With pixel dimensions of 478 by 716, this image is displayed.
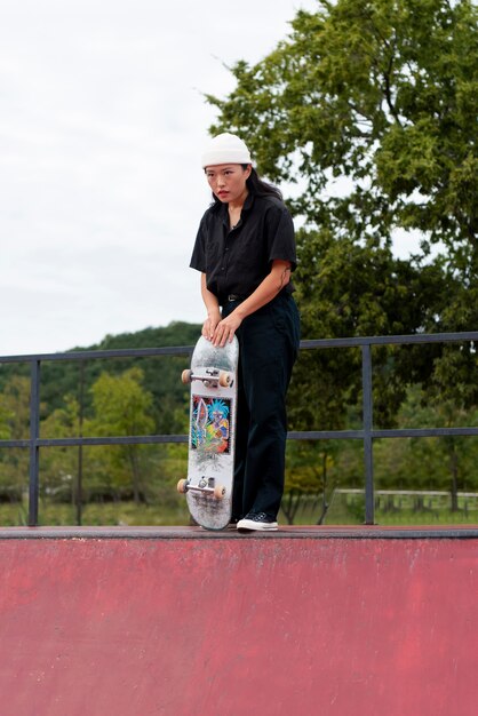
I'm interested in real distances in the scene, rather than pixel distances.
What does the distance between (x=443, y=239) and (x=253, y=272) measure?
17762mm

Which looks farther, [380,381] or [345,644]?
[380,381]

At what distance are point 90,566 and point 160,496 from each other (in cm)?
7373

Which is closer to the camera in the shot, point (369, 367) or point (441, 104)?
point (369, 367)

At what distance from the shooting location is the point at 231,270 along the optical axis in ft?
17.4

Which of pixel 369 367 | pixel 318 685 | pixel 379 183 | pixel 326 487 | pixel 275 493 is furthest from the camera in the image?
pixel 326 487

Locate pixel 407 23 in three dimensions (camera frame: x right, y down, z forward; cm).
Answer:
(352, -699, 2278)

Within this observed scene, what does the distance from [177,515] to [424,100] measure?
187 feet

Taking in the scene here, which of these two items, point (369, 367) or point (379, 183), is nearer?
point (369, 367)

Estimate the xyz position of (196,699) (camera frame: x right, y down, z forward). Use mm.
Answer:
(-183, 1455, 4648)

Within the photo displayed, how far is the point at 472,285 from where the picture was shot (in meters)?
22.5

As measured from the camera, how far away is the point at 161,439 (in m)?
6.68

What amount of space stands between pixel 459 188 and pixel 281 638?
16.2 meters

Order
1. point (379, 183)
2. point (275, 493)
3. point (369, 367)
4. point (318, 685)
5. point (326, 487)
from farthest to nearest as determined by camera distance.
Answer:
1. point (326, 487)
2. point (379, 183)
3. point (369, 367)
4. point (275, 493)
5. point (318, 685)

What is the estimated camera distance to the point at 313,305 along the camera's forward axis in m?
21.5

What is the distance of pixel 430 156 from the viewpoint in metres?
20.2

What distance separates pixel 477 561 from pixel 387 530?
625 millimetres

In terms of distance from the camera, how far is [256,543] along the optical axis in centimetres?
516

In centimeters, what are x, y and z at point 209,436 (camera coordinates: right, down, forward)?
(-14, 39, 536)

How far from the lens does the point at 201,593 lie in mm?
5070

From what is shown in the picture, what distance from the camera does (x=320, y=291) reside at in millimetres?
21938

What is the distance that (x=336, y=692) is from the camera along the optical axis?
14.7 ft

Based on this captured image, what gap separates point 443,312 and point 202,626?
57.2 feet
